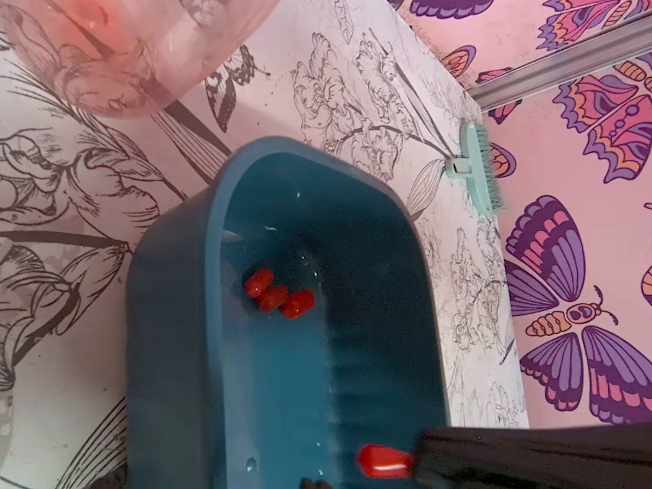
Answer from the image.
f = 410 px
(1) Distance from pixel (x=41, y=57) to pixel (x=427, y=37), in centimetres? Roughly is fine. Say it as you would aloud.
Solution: Fifty-five centimetres
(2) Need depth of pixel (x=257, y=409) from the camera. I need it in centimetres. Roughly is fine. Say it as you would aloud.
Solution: Nineteen centimetres
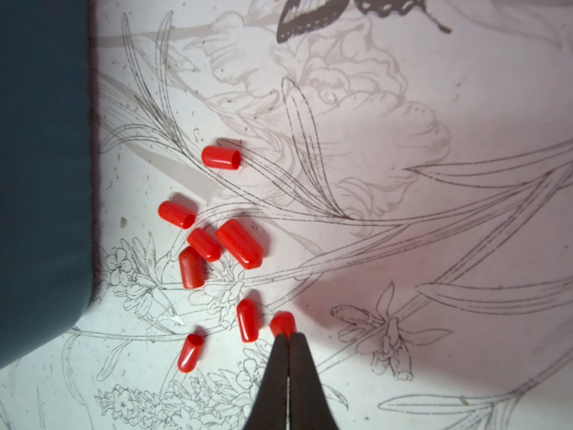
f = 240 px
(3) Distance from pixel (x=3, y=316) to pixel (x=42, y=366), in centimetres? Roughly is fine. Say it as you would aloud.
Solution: Twelve centimetres
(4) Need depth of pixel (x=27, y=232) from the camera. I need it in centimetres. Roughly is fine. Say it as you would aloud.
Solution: Eleven centimetres
